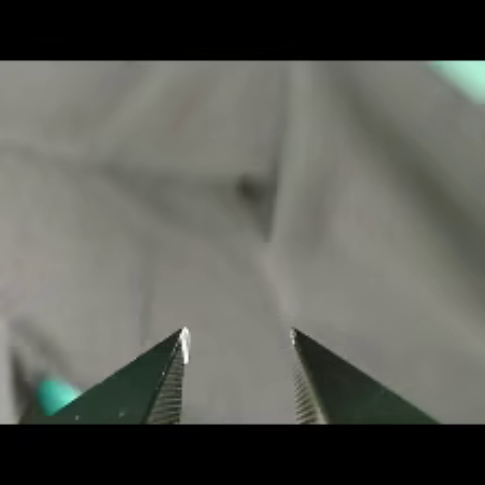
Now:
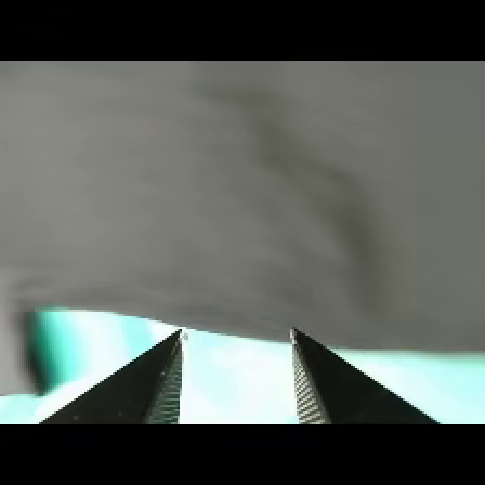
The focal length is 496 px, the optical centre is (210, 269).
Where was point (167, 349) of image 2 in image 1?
on the gripper
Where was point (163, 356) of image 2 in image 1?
on the gripper
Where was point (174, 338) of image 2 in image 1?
on the gripper
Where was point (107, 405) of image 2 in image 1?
on the gripper
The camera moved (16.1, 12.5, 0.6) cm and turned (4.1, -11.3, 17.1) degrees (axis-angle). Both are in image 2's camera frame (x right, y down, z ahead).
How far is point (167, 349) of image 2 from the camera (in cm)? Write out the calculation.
Same point in image 1: it moves with the camera, so can't triangulate
Estimated depth ~ 14.7 cm
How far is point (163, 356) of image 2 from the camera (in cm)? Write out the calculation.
Same point in image 1: it moves with the camera, so can't triangulate
Estimated depth ~ 14.1 cm
